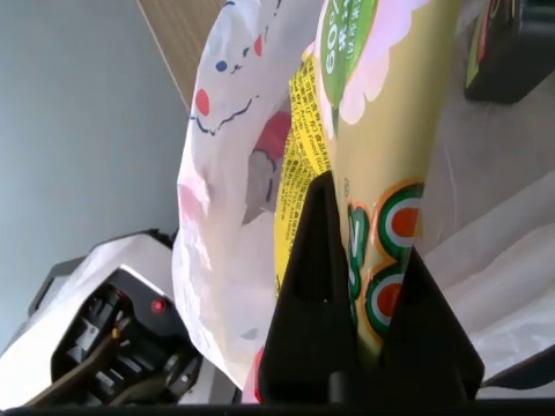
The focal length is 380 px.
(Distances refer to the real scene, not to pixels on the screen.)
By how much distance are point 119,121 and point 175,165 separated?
0.20 metres

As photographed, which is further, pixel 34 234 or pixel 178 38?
pixel 34 234

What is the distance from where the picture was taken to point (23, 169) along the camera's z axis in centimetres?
124.2

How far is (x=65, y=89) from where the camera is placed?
1.15 metres

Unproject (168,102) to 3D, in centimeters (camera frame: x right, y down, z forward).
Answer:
(-29.3, -28.8, 105.1)

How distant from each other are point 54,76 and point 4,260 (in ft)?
1.98

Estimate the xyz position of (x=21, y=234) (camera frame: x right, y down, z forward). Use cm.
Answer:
(-80.1, 8.2, 125.1)

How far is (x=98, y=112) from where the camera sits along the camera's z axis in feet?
3.68

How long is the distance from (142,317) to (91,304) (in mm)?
166

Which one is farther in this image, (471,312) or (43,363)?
(43,363)

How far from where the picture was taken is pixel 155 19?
28.6 centimetres

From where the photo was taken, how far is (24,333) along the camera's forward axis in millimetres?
1010

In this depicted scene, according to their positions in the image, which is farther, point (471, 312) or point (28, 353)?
point (28, 353)

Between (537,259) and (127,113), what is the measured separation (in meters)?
1.09

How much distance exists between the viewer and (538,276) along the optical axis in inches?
8.02

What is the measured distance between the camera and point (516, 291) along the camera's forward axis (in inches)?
8.03

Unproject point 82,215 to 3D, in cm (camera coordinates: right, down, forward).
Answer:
(-58.4, 2.3, 118.9)

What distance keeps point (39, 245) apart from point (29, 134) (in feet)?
1.13

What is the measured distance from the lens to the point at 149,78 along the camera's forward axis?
1.06 metres

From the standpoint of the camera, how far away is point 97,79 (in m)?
1.11

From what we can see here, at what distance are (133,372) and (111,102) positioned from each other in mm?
735
